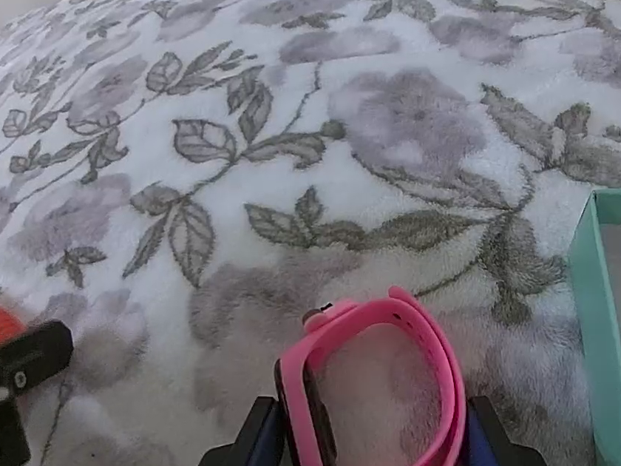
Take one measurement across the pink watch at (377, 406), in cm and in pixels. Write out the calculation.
Real size ≈ 4.7 cm
Edges: (288, 429), (463, 386)
Size in pixels = √((463 − 288)² + (429 − 386)²) = 180 px
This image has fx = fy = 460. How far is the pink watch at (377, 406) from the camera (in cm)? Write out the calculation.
Depth = focal length × real size / size in pixels = 460 × 4.7 / 180 = 12.0 cm
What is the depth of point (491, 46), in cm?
20.8
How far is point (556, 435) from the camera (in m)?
0.117
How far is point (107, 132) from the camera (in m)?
0.213
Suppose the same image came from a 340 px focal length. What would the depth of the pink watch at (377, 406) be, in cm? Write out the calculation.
Depth = focal length × real size / size in pixels = 340 × 4.7 / 180 = 8.9 cm
